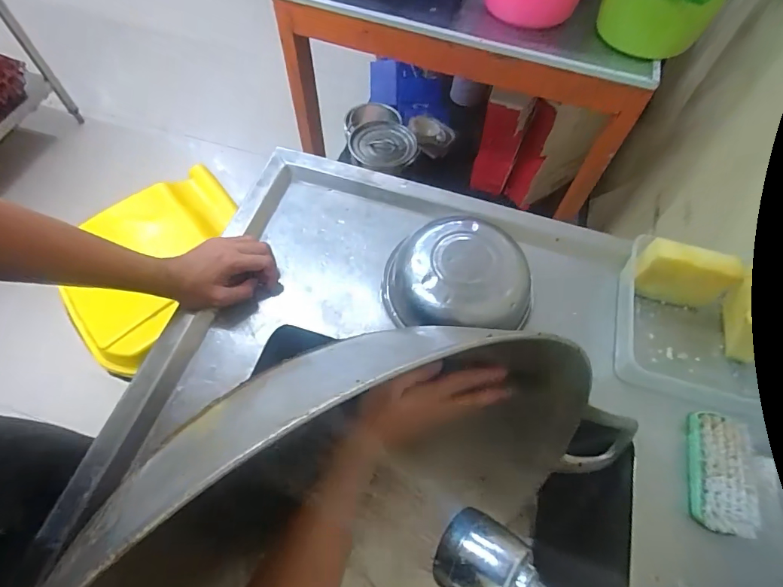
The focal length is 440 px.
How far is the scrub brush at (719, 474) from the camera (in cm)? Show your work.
Edges: (720, 414), (725, 534)
Physical size parallel to the image plane ~ 13.3 cm
Apparent size = sqrt((725 - 720)**2 + (534 - 414)**2) = 120 px
Distance = focal length * physical size / apparent size = 440 * 13.3 / 120 = 48.8 cm
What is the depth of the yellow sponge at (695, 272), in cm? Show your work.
Edges: (638, 257), (739, 282)
Physical size parallel to the image plane ~ 13.4 cm
Apparent size = sqrt((739 - 638)**2 + (282 - 257)**2) = 104 px
Distance = focal length * physical size / apparent size = 440 * 13.4 / 104 = 56.7 cm
